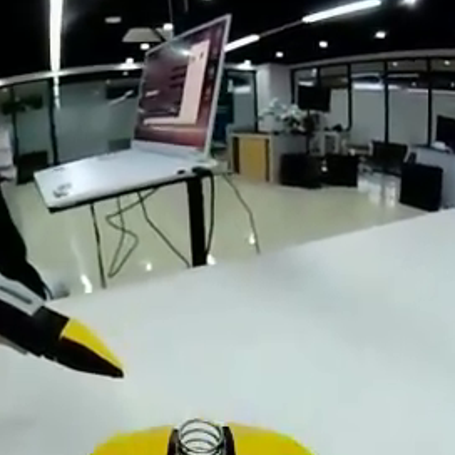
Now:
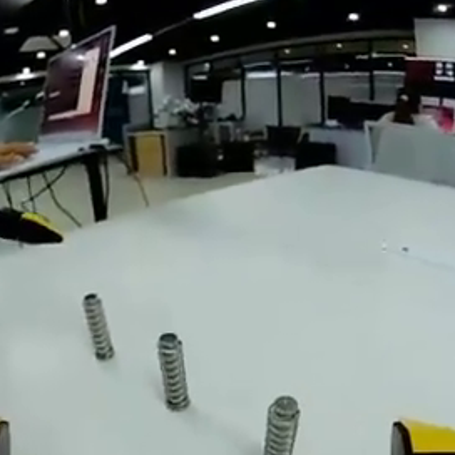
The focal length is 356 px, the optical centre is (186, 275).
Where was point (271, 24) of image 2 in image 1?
[381, 34]
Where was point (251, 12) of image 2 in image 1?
[361, 20]
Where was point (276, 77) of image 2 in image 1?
[384, 90]
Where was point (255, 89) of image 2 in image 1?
[362, 100]
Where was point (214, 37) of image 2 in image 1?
[323, 43]
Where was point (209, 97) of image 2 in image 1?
[317, 105]
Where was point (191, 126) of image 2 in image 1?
[297, 133]
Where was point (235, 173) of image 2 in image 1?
[338, 187]
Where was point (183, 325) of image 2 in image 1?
out of view
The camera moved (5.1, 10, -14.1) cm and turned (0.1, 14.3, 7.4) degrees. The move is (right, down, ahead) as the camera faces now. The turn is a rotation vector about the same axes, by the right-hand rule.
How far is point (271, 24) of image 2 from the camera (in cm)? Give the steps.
In image 1: (381, 34)
Lens distortion: too large to triangulate
Estimated depth ~ 457.1 cm
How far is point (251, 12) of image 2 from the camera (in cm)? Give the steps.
In image 1: (361, 20)
Lens distortion: too large to triangulate
Estimated depth ~ 429.0 cm
